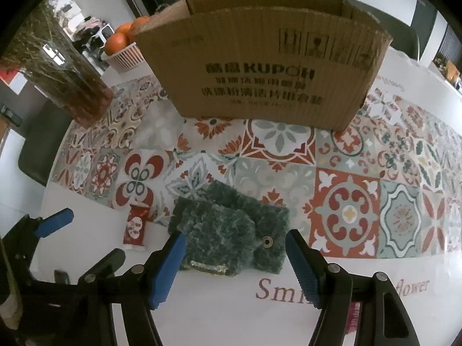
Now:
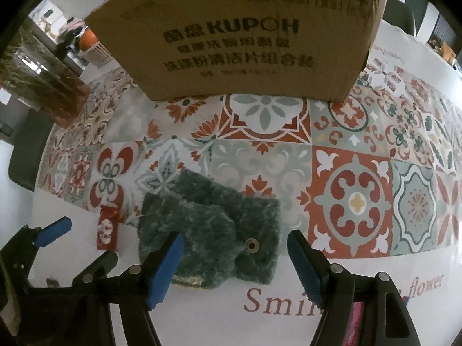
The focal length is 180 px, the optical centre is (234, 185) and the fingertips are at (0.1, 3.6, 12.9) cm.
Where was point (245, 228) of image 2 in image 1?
[262, 228]
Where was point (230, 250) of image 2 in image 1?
[250, 244]
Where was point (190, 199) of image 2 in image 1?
[220, 204]
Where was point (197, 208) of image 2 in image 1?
[226, 211]
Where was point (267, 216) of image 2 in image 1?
[279, 220]
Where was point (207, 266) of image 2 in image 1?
[232, 257]
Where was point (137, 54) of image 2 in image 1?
[178, 77]
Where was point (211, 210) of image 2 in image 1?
[237, 213]
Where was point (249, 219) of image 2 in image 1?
[266, 221]
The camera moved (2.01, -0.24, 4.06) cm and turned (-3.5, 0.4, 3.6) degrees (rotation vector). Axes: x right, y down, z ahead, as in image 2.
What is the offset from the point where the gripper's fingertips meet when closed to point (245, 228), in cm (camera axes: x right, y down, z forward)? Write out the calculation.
Same point in image 1: (262, 228)
Lens distortion: small
Without the rotation = (262, 228) rotated by (3.5, -0.4, -3.6) degrees = (263, 215)
Shift in x = 263 - 245 = 18 px
Pixels from centre = 263 - 234 = 29 px
Depth = (focal length · move right - pixels from centre · move ahead) / shift = (180 · 2.01 - 29 · 4.06) / 18 = (361.8 - 117.74) / 18 = 244.06 / 18 = 13.6 cm
Right of the camera = (x - centre x) · depth / focal length = (245 - 234) · 13.6 / 180 = 0.8 cm
Down from the camera = (y - centre y) · depth / focal length = (228 - 185) · 13.6 / 180 = 3.2 cm
From the fingertips = (right, down, depth) - fingertips = (0.8, 3.2, 13.6) - (0.1, 3.6, 12.9) = (0.7, -0.4, 0.7) cm
Is that point where the fingertips would close? maybe
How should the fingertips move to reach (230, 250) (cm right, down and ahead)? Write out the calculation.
Same point in image 1: (250, 244)
Lens distortion: small
Without the rotation = (250, 244) rotated by (3.5, -0.4, -3.6) degrees = (252, 231)
Shift in x = 252 - 230 = 22 px
Pixels from centre = 252 - 234 = 18 px
Depth = (focal length · move right - pixels from centre · move ahead) / shift = (180 · 2.01 - 18 · 4.06) / 22 = (361.8 - 73.08) / 22 = 288.72 / 22 = 13.1 cm
Right of the camera ≈ -0.3 cm
Down from the camera ≈ 4.9 cm
From the fingertips = (right, down, depth) - fingertips = (-0.3, 4.9, 13.1) - (0.1, 3.6, 12.9) = (-0.4, 1.3, 0.2) cm
Is that point where the fingertips would close? maybe
